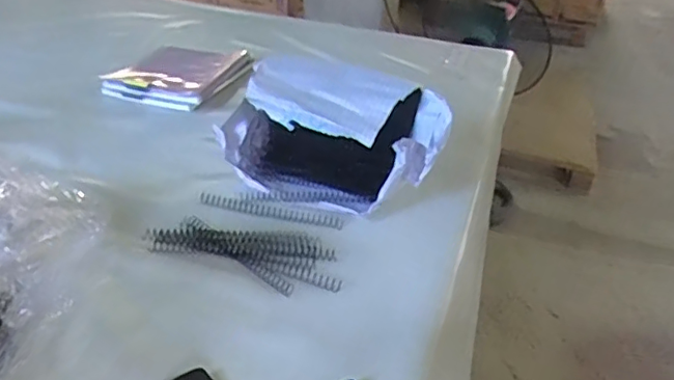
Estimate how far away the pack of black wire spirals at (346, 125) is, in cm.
66.7
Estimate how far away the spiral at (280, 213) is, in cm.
65.3
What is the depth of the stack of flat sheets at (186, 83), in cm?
94.7
